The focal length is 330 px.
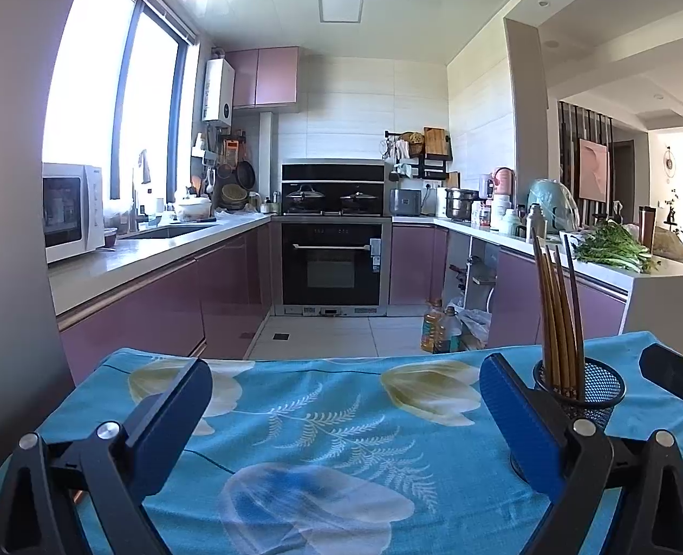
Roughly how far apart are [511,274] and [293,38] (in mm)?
2424

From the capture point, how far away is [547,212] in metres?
1.53

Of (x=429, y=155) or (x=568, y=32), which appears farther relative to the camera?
(x=429, y=155)

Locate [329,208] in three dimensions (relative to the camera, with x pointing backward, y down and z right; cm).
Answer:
(-261.0, -54.5, -9.9)

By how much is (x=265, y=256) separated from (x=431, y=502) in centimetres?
232.3

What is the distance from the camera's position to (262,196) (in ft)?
9.25

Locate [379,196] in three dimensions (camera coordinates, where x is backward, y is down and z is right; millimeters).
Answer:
(-2725, -679, 322)

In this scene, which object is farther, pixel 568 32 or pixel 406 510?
pixel 568 32

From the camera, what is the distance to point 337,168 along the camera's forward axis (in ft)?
8.98

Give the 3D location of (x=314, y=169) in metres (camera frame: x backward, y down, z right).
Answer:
(-2.738, -0.917, -0.228)

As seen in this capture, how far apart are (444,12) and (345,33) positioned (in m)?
0.84

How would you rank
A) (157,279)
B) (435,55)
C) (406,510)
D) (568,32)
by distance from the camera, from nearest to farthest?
1. (406,510)
2. (157,279)
3. (568,32)
4. (435,55)

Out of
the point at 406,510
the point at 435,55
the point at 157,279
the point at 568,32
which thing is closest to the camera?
the point at 406,510

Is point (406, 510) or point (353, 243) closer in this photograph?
point (406, 510)

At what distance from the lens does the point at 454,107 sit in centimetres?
262.3

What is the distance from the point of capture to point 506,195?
177.6 cm

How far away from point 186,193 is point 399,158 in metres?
1.81

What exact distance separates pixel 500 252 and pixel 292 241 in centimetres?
153.8

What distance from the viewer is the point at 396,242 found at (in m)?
2.49

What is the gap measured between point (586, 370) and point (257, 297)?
6.864 ft

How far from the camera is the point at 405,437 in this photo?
0.990ft

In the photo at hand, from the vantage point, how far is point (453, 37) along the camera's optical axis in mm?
2036

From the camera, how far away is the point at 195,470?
0.779 feet
